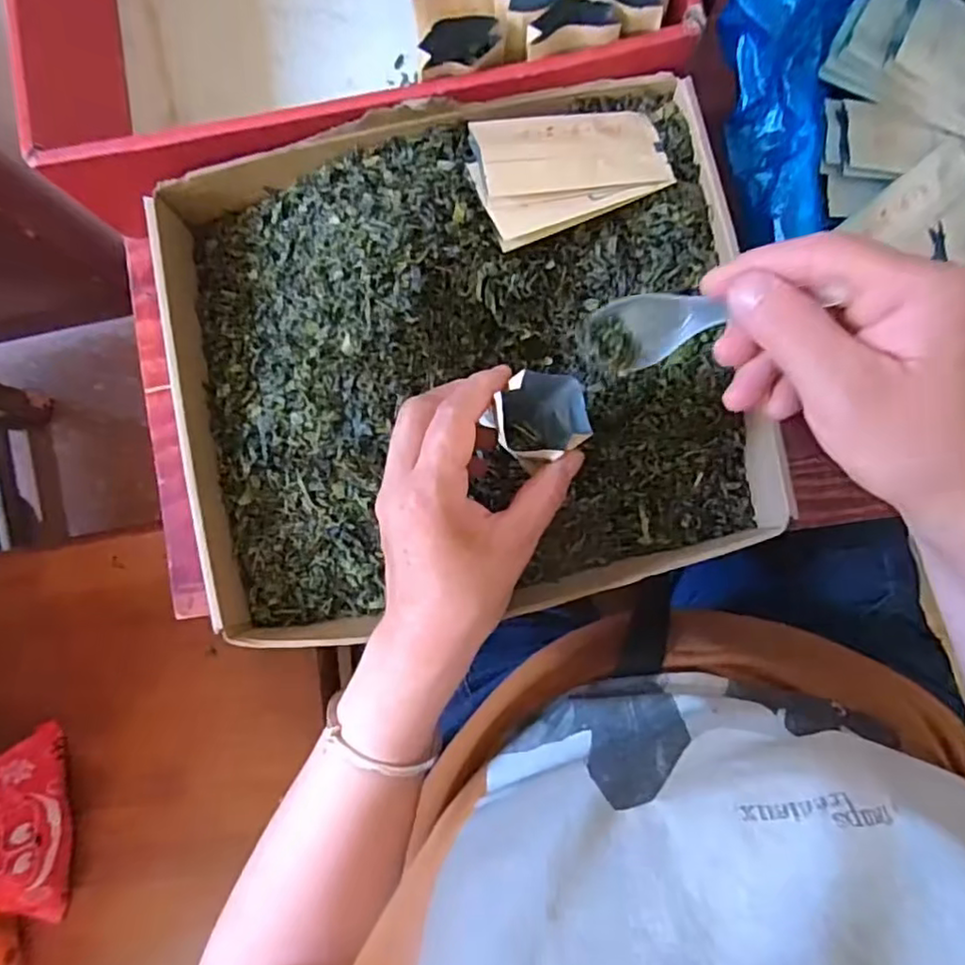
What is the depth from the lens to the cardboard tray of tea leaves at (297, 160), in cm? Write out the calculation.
Edge pixels: (165, 367), (737, 253)
Physical span across the view: about 34.3 cm
Apparent span = sqrt((737 - 165)^2 + (367 - 253)^2) = 583 px
Focal length: about 640 px
Depth = focal length * physical span / apparent span = 640 * 34.3 / 583 = 37.7 cm
